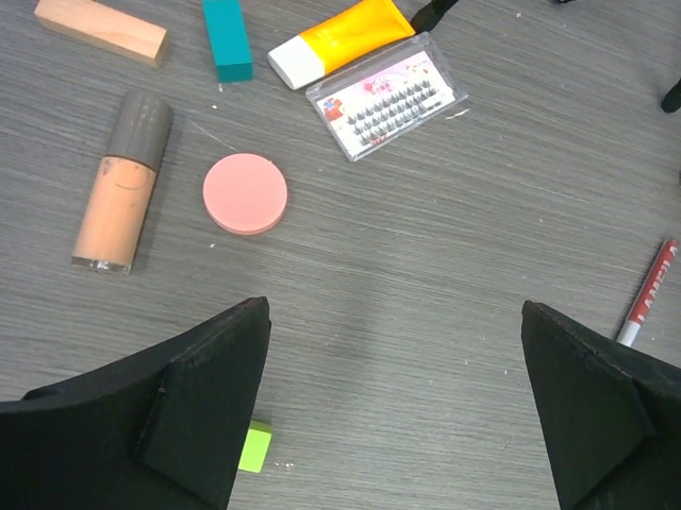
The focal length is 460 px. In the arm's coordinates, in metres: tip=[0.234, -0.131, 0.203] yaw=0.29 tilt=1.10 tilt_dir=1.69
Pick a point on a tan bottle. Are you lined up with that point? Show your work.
Tan bottle: pixel (134, 154)
Spot straight below the gripper: (316, 334)
Offset right in the image ≈ -0.120 m
Offset up in the image ≈ 0.108 m
Image right, in the arm's axes = (cos(yaw), sin(yaw)) = (cos(0.29), sin(0.29)) = (0.958, 0.286)
Image up, in the arm's axes = (-sin(yaw), cos(yaw)) = (-0.286, 0.958)
Move = offset right * image right + offset up * image up = -0.120 * (0.958, 0.286) + 0.108 * (-0.286, 0.958) = (-0.146, 0.069) m
Target = tip + move = (0.234, -0.131) + (-0.146, 0.069) = (0.088, -0.062) m
Distance to move = sqrt((-0.146)^2 + 0.069^2) = 0.161 m
Lined up (within 0.02 m)? 0.161 >= 0.02, so no
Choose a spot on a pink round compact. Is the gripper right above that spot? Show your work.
Pink round compact: pixel (244, 190)
Spot straight below the gripper: (316, 334)
Offset right in the image ≈ -0.054 m
Offset up in the image ≈ 0.094 m
Image right, in the arm's axes = (cos(yaw), sin(yaw)) = (cos(0.29), sin(0.29)) = (0.958, 0.286)
Image up, in the arm's axes = (-sin(yaw), cos(yaw)) = (-0.286, 0.958)
Move = offset right * image right + offset up * image up = -0.054 * (0.958, 0.286) + 0.094 * (-0.286, 0.958) = (-0.079, 0.075) m
Target = tip + move = (0.234, -0.131) + (-0.079, 0.075) = (0.155, -0.056) m
Distance to move = sqrt((-0.079)^2 + 0.075^2) = 0.109 m
Lined up (within 0.02 m)? 0.109 >= 0.02, so no
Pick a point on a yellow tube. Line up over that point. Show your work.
Yellow tube: pixel (369, 26)
Spot straight below the gripper: (316, 334)
Offset right in the image ≈ 0.029 m
Offset up in the image ≈ 0.238 m
Image right, in the arm's axes = (cos(yaw), sin(yaw)) = (cos(0.29), sin(0.29)) = (0.958, 0.286)
Image up, in the arm's axes = (-sin(yaw), cos(yaw)) = (-0.286, 0.958)
Move = offset right * image right + offset up * image up = 0.029 * (0.958, 0.286) + 0.238 * (-0.286, 0.958) = (-0.040, 0.236) m
Target = tip + move = (0.234, -0.131) + (-0.040, 0.236) = (0.194, 0.105) m
Distance to move = sqrt((-0.040)^2 + 0.236^2) = 0.239 m
Lined up before the move (within 0.02 m)? 0.239 >= 0.02, so no
